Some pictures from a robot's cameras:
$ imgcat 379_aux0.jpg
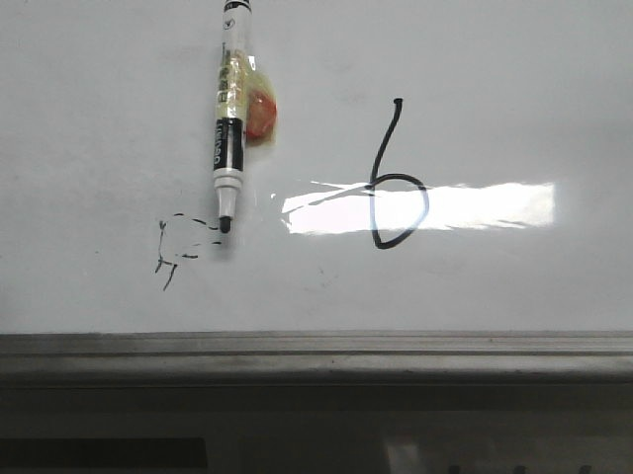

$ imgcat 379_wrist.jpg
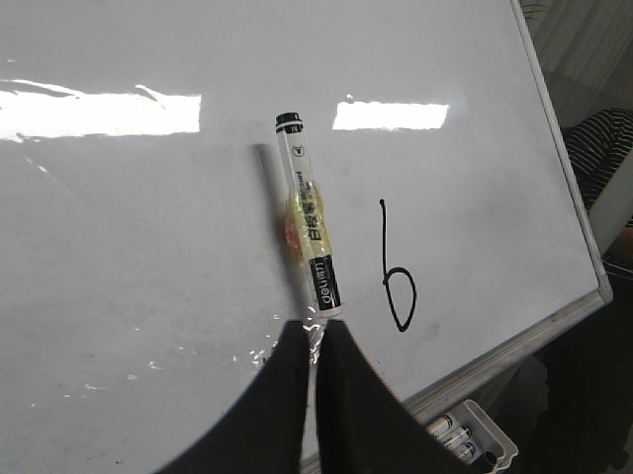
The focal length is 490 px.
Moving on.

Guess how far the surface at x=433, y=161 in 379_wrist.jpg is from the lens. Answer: 15.4 inches
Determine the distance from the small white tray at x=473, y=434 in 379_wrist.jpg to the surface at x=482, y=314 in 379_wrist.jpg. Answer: 7.7 inches
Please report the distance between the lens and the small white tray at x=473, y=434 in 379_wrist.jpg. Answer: 20.3 inches
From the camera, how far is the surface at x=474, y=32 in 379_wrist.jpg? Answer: 18.5 inches
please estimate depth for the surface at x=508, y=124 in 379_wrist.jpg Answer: 19.1 inches
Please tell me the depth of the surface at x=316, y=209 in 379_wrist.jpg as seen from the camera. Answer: 10.7 inches
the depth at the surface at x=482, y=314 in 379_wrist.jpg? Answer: 15.5 inches
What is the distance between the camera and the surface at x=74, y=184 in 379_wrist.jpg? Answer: 8.5 inches
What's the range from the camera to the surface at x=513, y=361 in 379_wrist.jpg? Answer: 15.4 inches
